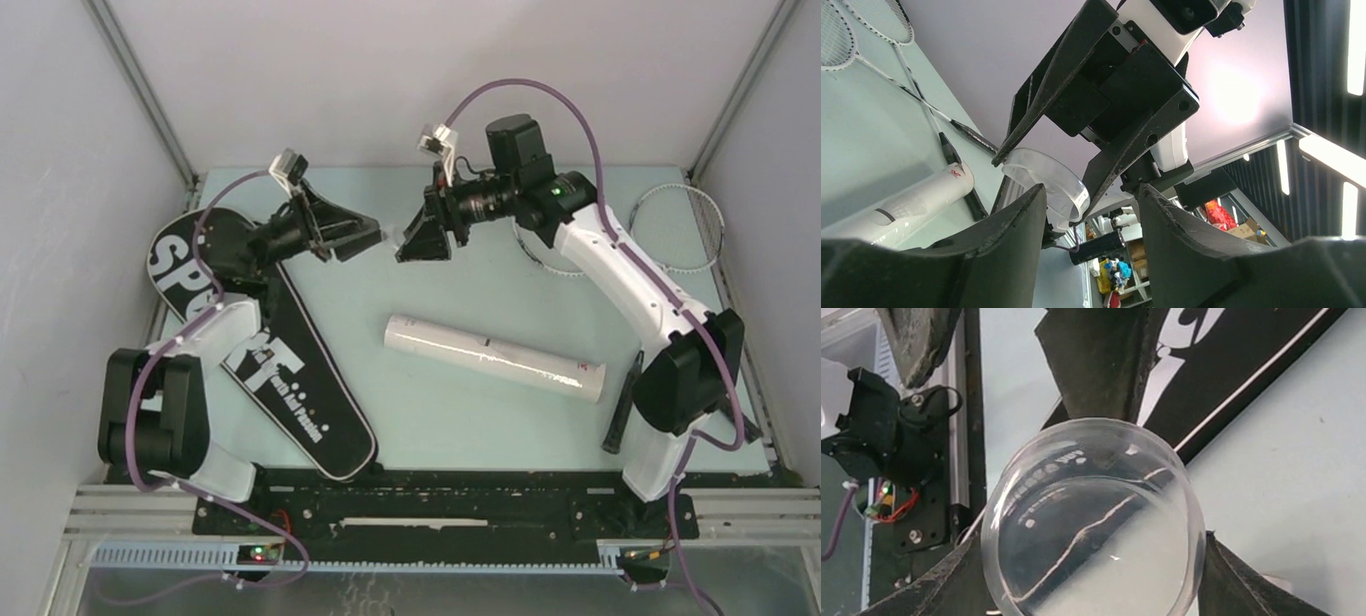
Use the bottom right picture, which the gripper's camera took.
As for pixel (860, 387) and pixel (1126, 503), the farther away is pixel (860, 387).
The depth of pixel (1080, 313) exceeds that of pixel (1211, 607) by 5.6 centimetres.
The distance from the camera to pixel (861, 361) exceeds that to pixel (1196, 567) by 59.8 centimetres.
